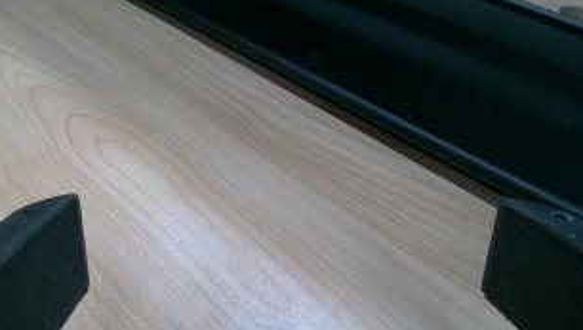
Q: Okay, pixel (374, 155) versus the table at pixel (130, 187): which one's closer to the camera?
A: The table at pixel (130, 187).
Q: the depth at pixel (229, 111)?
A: 25.3 cm.
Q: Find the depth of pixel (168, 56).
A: 28.5 cm.
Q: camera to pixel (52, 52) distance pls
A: 26.2 cm.
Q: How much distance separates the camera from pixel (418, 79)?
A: 29.3 cm.
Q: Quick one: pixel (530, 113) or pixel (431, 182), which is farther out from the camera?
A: Pixel (530, 113).
